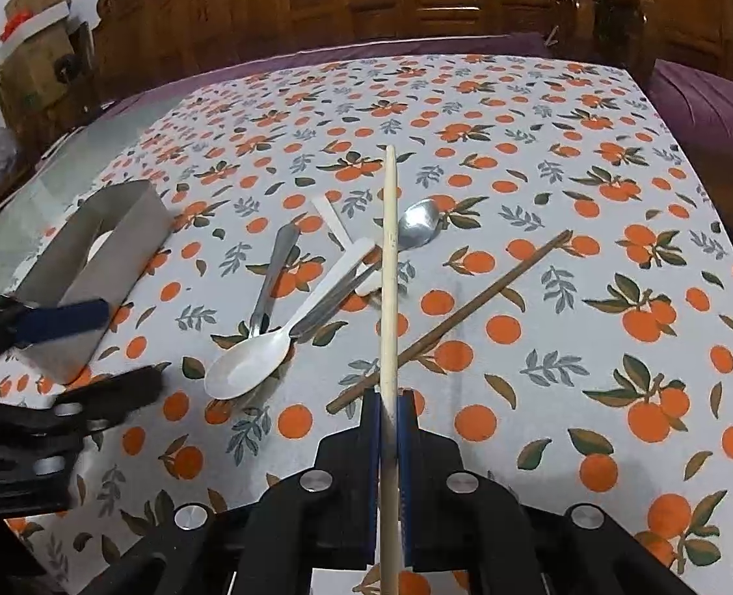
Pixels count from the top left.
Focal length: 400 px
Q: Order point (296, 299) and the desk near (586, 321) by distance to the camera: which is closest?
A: That's the desk near (586, 321).
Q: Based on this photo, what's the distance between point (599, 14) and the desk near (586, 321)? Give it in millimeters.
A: ~856mm
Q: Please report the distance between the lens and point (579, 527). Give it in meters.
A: 0.059m, roughly.
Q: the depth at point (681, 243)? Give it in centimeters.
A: Roughly 24.0cm.
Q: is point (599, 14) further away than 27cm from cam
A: yes
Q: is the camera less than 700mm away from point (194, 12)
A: no
